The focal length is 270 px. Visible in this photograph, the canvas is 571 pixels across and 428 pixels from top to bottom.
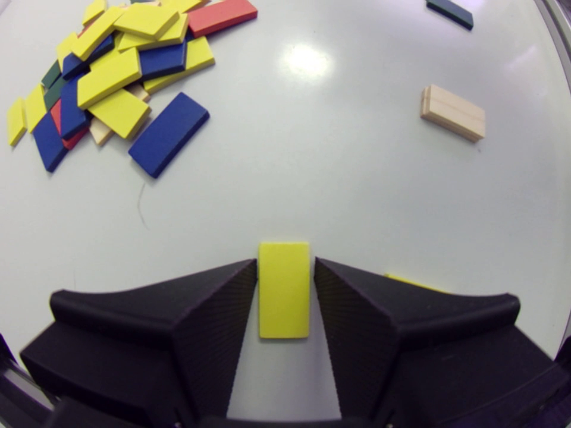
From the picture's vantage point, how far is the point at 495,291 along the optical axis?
11.7 cm

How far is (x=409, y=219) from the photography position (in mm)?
120

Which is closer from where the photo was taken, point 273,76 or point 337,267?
point 337,267

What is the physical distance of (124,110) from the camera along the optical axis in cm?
11.5

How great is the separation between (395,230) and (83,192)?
16.5 centimetres

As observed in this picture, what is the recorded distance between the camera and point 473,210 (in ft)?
0.397

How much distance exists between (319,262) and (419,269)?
4.9 cm

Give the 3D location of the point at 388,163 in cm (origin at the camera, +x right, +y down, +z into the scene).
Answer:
(5.0, -2.4, 12.3)

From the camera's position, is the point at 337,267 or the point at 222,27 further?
the point at 222,27

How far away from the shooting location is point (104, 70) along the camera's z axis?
110 mm

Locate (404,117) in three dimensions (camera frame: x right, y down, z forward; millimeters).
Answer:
(63, -50, 126)

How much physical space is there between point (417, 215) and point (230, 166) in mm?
92

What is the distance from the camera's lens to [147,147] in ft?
0.384

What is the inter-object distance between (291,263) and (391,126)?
8.5 cm

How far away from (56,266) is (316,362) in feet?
0.501

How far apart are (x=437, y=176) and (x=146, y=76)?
6.42 inches

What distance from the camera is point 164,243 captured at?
0.386 ft

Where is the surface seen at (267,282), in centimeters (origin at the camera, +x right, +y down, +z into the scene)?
(-0.9, 3.3, 12.7)

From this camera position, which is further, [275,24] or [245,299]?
[275,24]

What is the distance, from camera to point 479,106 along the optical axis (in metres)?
0.129

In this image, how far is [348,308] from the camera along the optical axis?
75mm
